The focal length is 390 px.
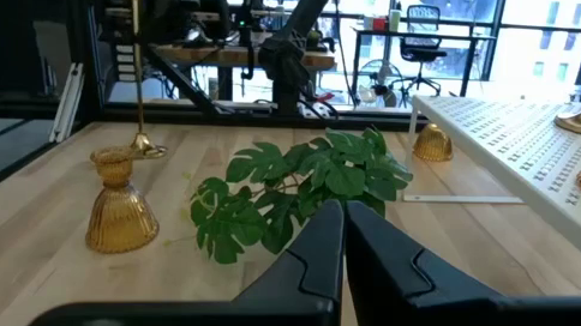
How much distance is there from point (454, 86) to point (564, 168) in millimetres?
3560

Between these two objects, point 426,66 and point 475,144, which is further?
point 426,66

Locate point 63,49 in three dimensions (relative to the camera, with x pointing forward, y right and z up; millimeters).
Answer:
(725, -409, 205)

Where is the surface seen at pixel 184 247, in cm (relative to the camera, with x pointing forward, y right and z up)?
(39.6, -10.4, -8.4)

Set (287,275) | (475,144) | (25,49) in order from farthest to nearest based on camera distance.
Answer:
(25,49) → (475,144) → (287,275)

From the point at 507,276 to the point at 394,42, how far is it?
3241mm

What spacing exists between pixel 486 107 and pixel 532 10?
3787 mm

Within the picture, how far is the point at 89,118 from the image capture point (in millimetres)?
741

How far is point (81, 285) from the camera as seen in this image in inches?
13.39

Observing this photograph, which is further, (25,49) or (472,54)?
(472,54)

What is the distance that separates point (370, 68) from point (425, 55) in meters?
0.476

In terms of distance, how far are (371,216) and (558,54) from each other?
435.0 centimetres

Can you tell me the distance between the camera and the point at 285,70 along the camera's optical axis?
0.710m

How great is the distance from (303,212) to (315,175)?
3.3 centimetres

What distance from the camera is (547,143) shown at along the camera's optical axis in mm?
312

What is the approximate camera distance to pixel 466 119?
1.215 ft

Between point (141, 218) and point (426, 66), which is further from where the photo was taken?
point (426, 66)

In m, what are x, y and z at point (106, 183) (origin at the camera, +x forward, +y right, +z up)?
(0.385, -0.175, -0.020)

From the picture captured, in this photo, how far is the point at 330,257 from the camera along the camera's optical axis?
0.072 m

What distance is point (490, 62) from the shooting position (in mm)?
3480

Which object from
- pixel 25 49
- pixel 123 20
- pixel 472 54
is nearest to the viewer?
pixel 123 20

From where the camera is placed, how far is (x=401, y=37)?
3222 millimetres

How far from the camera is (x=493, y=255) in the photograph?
395mm
